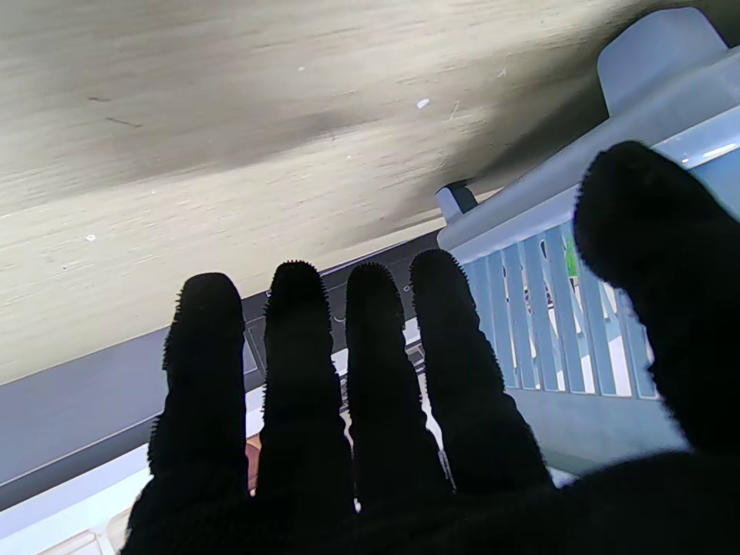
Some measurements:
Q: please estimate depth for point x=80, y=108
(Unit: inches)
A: It's roughly 4.3 in from the lens.
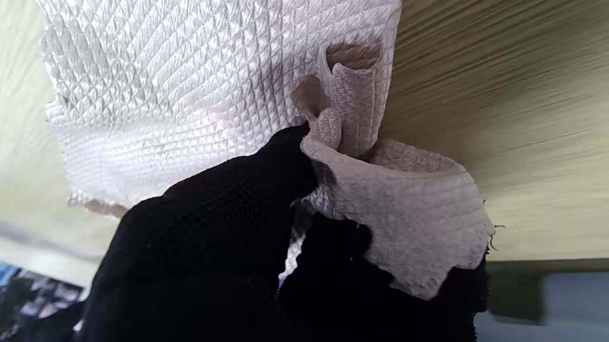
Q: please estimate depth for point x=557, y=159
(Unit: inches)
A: It's roughly 3.6 in from the lens.
